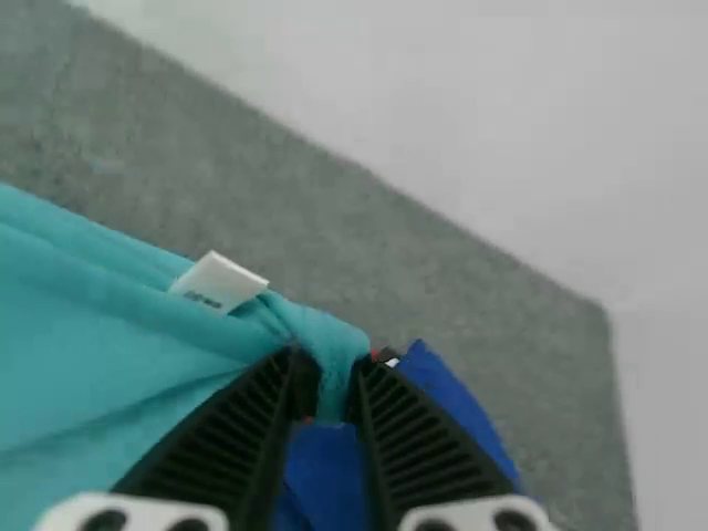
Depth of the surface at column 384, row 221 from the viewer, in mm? About 548 mm.
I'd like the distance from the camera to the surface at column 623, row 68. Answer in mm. About 460 mm.
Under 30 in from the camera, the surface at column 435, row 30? Yes.
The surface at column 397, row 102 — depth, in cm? About 52.2 cm.
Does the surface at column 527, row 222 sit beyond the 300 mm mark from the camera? Yes.
